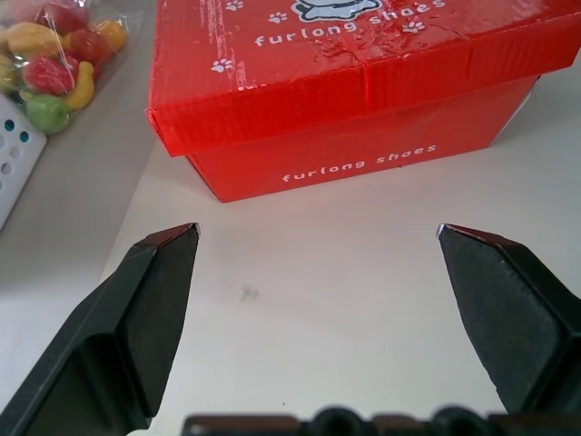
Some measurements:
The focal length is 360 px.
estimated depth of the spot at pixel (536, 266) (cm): 7.0
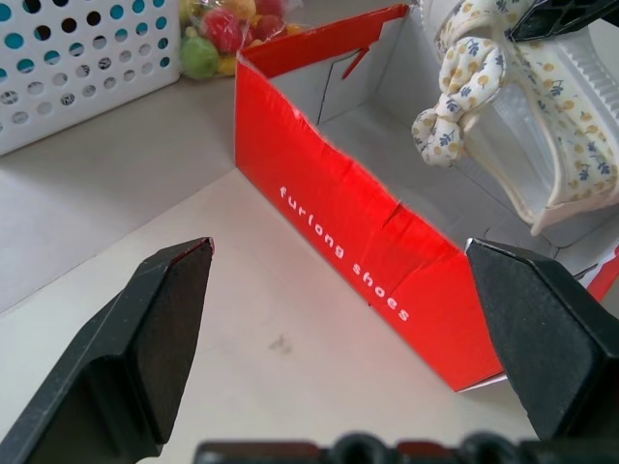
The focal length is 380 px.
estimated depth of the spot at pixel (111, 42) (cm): 23.1
